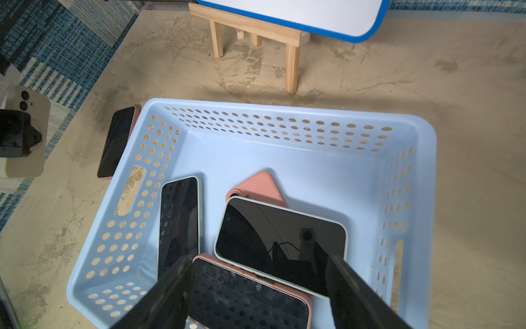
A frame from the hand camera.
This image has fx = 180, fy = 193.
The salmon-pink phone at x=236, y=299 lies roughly 6 in from the fingertips.
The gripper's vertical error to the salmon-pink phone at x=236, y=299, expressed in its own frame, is 6 in down.
